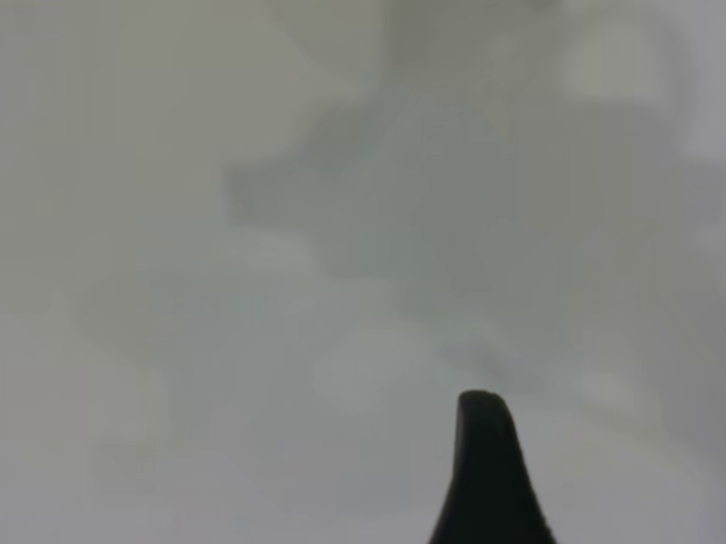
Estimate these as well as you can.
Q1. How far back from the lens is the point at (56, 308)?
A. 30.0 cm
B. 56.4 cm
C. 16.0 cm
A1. A.

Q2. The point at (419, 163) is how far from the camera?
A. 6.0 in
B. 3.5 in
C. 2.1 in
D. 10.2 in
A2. D.

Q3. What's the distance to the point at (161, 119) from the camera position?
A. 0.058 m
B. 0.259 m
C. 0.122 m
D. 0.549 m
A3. B.

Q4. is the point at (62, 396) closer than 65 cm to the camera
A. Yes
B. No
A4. A.

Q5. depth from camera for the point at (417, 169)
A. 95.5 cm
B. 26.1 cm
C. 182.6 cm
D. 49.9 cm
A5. B.

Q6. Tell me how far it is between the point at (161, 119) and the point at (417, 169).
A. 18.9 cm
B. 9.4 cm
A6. B.

